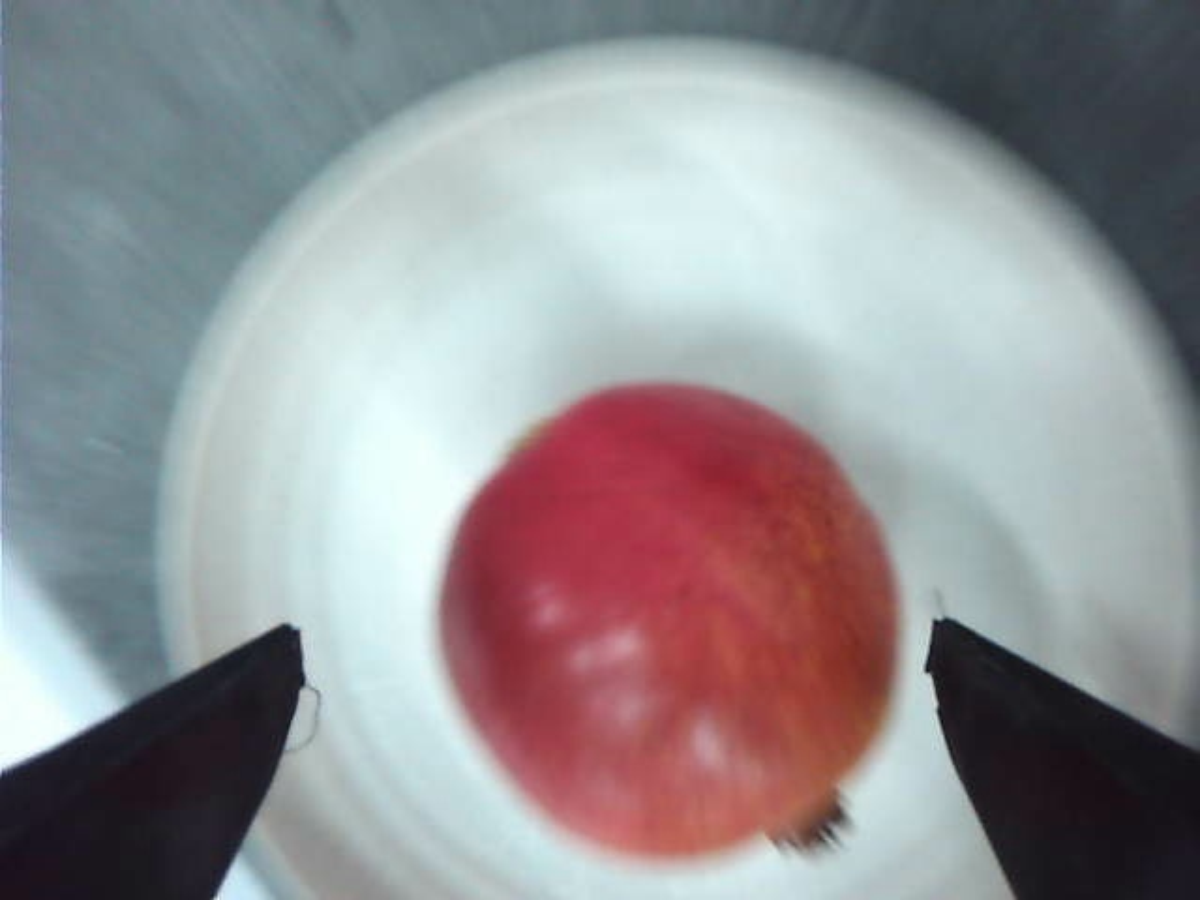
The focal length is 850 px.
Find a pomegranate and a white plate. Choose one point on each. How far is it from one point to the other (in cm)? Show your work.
Pomegranate: at (668, 595), depth ≈ 12.0 cm
White plate: at (760, 224), depth ≈ 17.2 cm
Offset in the image plane ≈ 7.0 cm
Depth offset = 17.2 - 12.0 = 5.2 cm
Straight-line distance = sqrt(offset in the image plane^2 + depth offset^2) = sqrt(7.0^2 + 5.2^2) = 8.7 cm
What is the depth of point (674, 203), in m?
0.175
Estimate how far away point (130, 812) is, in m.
0.078
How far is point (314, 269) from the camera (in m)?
0.184
